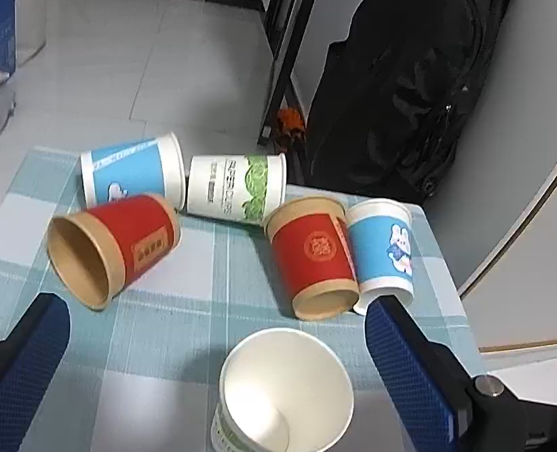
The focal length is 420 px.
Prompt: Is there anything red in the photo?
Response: Yes, there is.

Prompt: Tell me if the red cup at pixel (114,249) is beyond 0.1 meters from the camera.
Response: yes

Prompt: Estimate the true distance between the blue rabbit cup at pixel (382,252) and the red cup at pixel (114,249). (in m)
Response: approx. 0.195 meters

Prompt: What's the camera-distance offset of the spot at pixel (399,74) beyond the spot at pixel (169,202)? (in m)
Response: approx. 0.145 meters

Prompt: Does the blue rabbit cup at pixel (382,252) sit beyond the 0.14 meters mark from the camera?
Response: yes

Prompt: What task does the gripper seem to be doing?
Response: It seems to be picking up or arranging paper cups on a table.

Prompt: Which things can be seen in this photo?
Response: Red, blue and white-green cups, a pale blue tabletop, dark gripper fingers, a black bag-like item

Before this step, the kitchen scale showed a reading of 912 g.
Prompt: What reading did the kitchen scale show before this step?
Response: 912 g

